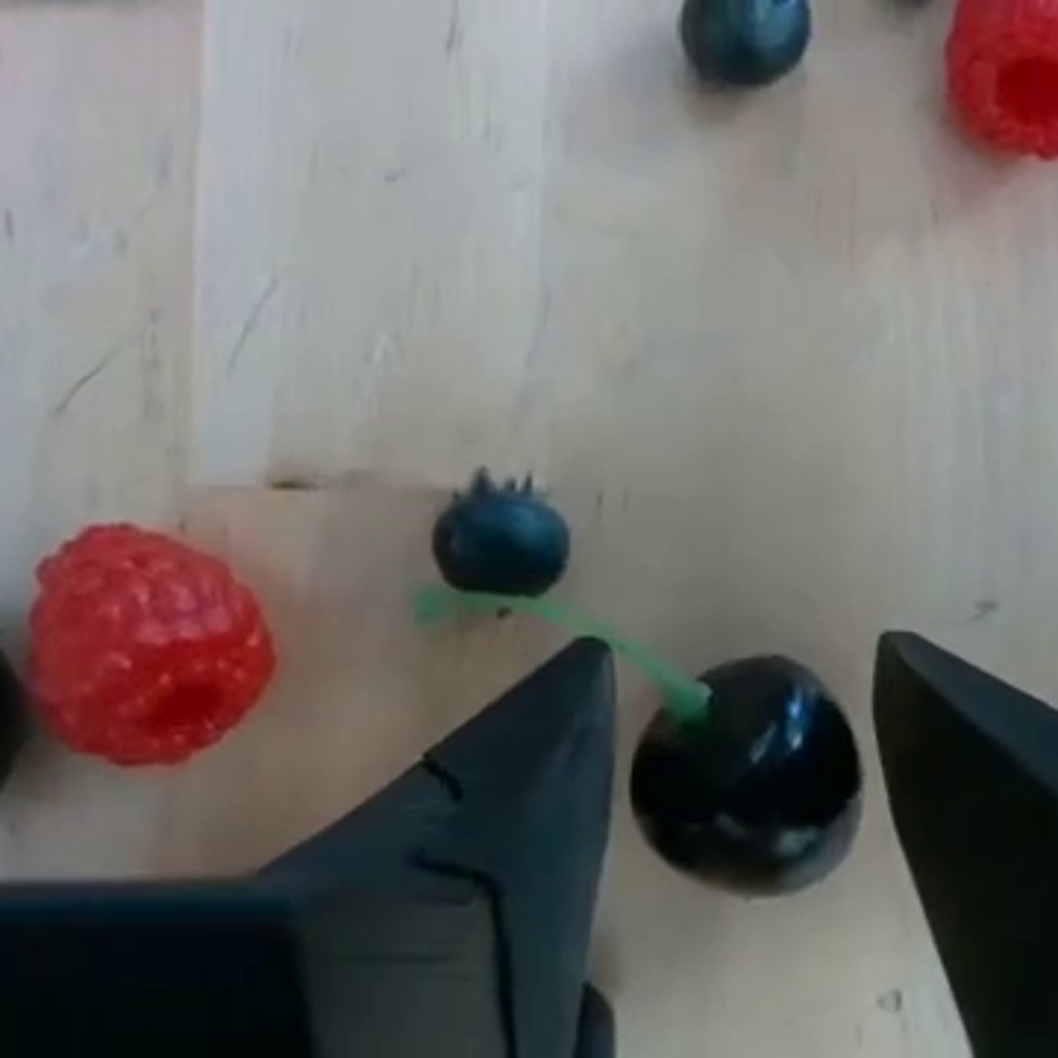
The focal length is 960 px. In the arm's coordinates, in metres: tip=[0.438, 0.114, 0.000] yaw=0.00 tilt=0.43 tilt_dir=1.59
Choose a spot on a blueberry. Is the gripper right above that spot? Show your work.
Blueberry: at (498, 536)
Going straight down, the gripper lands at: (767, 691)
Gap right in the image ≈ -0.031 m
Gap up in the image ≈ 0.017 m
Image right, in the arm's axes = (cos(yaw), sin(yaw)) = (cos(0.00), sin(0.00)) = (1.000, 0.000)
Image up, in the arm's axes = (-sin(yaw), cos(yaw)) = (0.000, 1.000)
Move = gap right × image right + gap up × image up = -0.031 × (1.000, 0.000) + 0.017 × (0.000, 1.000) = (-0.031, 0.017) m
Goal = tip + move = (0.438, 0.114) + (-0.031, 0.017) = (0.407, 0.131) m
Length of the move = √((-0.031)² + 0.017²) = 0.035 m
Lined up (within 0.02 m)? 0.035 ≥ 0.02, so no
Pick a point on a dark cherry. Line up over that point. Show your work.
Dark cherry: at (745, 771)
Going straight down, the gripper lands at: (767, 691)
Gap right in the image ≈ -0.004 m
Gap up in the image ≈ -0.007 m
Image right, in the arm's axes = (cos(yaw), sin(yaw)) = (cos(0.00), sin(0.00)) = (1.000, 0.000)
Image up, in the arm's axes = (-sin(yaw), cos(yaw)) = (0.000, 1.000)
Move = gap right × image right + gap up × image up = -0.004 × (1.000, 0.000) + (-0.007) × (0.000, 1.000) = (-0.004, -0.007) m
Goal = tip + move = (0.438, 0.114) + (-0.004, -0.007) = (0.434, 0.107) m
Length of the move = √((-0.004)² + (-0.007)²) = 0.008 m
Lined up before moving (within 0.02 m)? 0.008 < 0.02, so yes
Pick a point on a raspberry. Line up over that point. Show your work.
Raspberry: at (154, 645)
Going straight down, the gripper lands at: (767, 691)
Gap right in the image ≈ -0.063 m
Gap up in the image ≈ 0.005 m
Image right, in the arm's axes = (cos(yaw), sin(yaw)) = (cos(0.00), sin(0.00)) = (1.000, 0.000)
Image up, in the arm's axes = (-sin(yaw), cos(yaw)) = (0.000, 1.000)
Move = gap right × image right + gap up × image up = -0.063 × (1.000, 0.000) + 0.005 × (0.000, 1.000) = (-0.063, 0.005) m
Goal = tip + move = (0.438, 0.114) + (-0.063, 0.005) = (0.375, 0.119) m
Length of the move = √((-0.063)² + 0.005²) = 0.063 m
Lined up before moving (within 0.02 m)? 0.063 ≥ 0.02, so no
